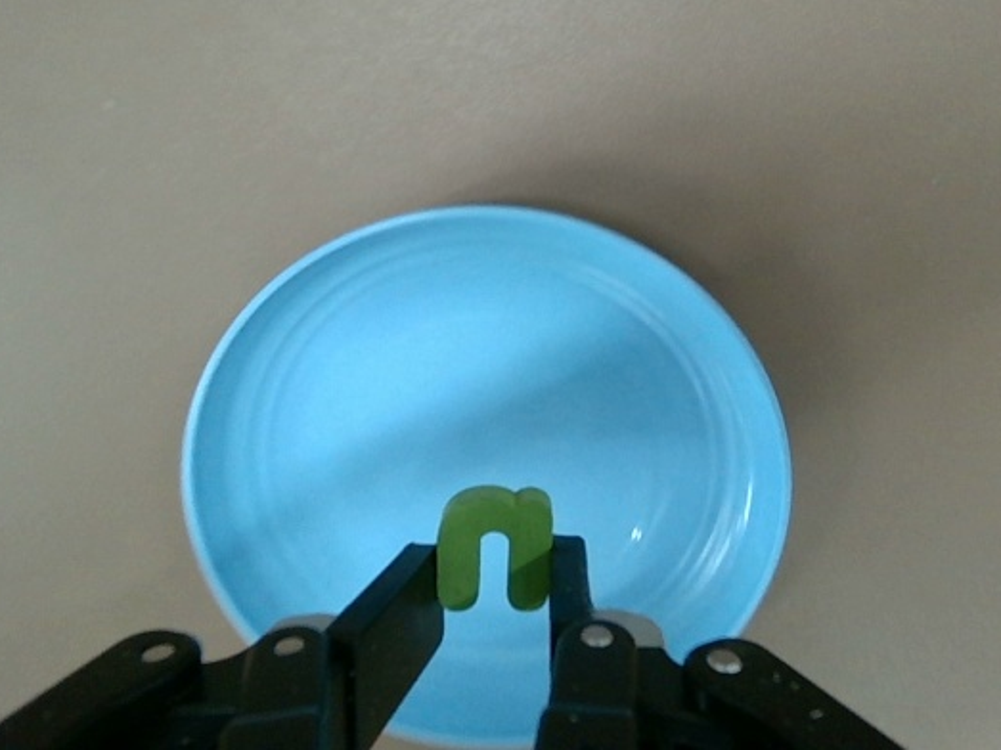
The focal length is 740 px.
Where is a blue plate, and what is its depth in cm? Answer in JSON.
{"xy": [452, 349], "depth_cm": 24.6}
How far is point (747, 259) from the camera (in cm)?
24.3
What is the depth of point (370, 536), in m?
0.26
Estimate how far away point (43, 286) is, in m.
0.25
